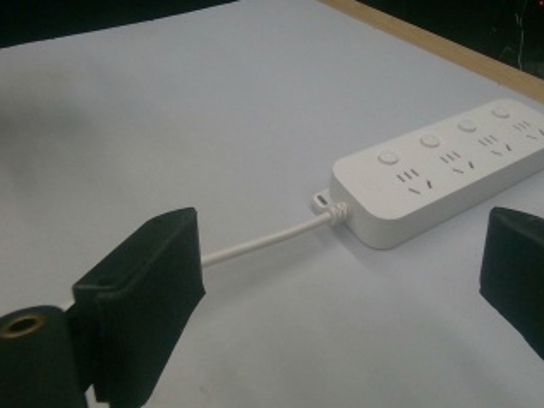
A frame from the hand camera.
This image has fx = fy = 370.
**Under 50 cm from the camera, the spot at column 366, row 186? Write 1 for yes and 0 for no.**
1

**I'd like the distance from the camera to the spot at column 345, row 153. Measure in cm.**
32.5 cm

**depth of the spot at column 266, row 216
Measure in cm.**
27.5 cm

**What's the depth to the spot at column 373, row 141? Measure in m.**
0.335 m

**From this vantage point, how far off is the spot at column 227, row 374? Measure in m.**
0.198 m

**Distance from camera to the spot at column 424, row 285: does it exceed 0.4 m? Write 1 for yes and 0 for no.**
0

